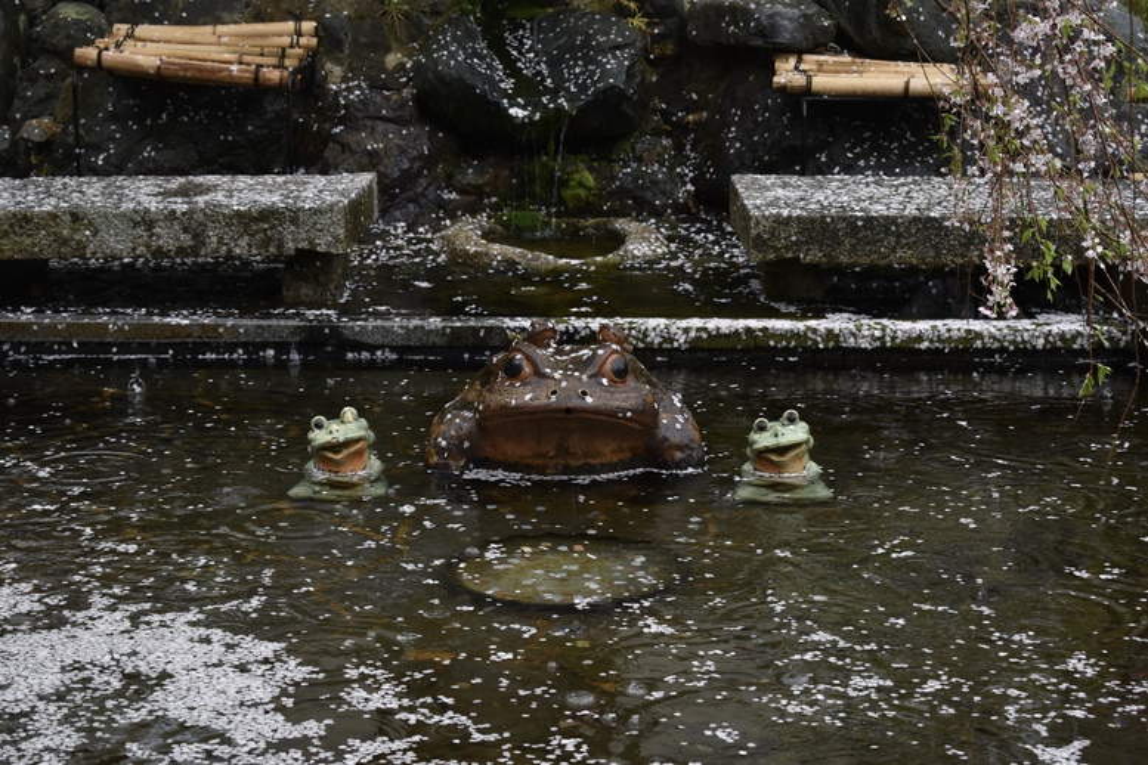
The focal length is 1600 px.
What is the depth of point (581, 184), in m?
11.250
